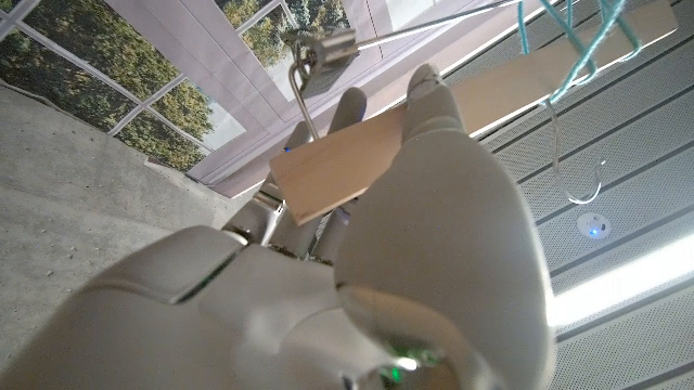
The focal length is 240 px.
Between the point at 85,151 and the point at 577,234, the greater distance from the camera belongs to the point at 577,234.
The distance from the point at 619,179 to the point at 425,20 is 1.223 m.
The z-distance from the camera to the point at 619,179 is 1.114 m.
Measured from the camera, the point at 425,20 is 0.625 m away.
Between the point at 218,87 and the point at 594,116, the greater distance from the camera belongs to the point at 594,116.
